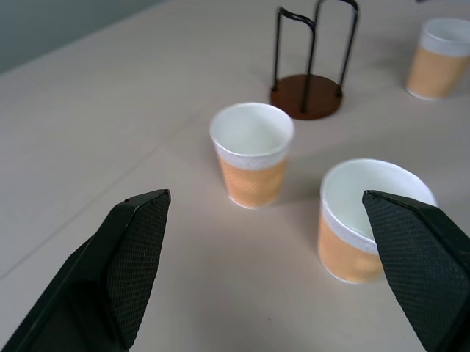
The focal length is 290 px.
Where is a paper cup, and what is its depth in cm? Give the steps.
Position in the image: (439, 66)
Edges: (430, 100), (453, 18)
Span in pixels = √((453 − 430)² + (100 − 18)²) = 85 px
True span ≈ 11.0 cm
Depth = focal length × true span ÷ span in pixels = 290 × 11.0 ÷ 85 = 37.5 cm
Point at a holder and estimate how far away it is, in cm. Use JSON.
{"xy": [309, 97], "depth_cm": 40.7}
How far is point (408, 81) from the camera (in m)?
0.407
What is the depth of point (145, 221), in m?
0.080
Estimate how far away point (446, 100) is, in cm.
39.1
